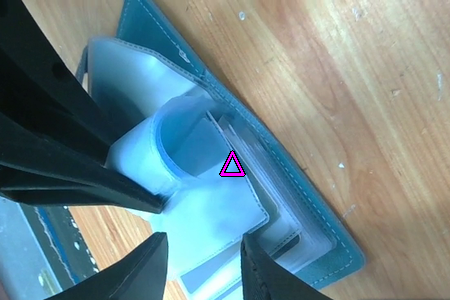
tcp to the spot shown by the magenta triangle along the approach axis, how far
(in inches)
1.0
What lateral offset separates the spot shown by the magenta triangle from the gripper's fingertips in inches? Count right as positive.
+0.5
